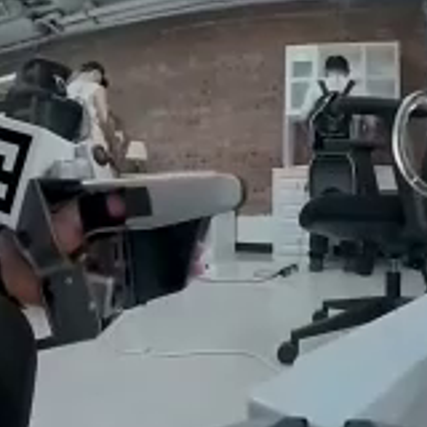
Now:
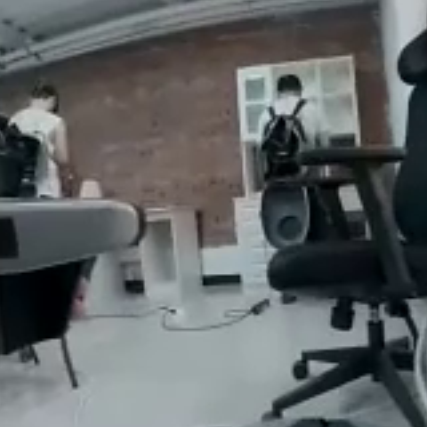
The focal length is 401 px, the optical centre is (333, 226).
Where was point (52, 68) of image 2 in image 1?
[108, 32]
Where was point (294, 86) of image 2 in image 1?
[342, 67]
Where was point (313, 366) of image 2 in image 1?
[331, 312]
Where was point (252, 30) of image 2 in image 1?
[303, 10]
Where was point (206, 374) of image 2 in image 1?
[232, 315]
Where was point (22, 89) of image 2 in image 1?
[79, 49]
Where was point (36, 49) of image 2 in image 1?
[94, 13]
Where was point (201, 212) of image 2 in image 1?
[240, 181]
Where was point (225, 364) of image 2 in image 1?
[250, 309]
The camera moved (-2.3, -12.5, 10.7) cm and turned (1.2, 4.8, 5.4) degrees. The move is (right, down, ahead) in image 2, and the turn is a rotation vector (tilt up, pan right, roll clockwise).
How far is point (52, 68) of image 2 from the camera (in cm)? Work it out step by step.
In image 1: (108, 32)
Lens distortion: too large to triangulate
Depth ≈ 368.7 cm
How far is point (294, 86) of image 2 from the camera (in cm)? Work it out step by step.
In image 1: (342, 67)
Lens distortion: too large to triangulate
Depth ≈ 278.6 cm
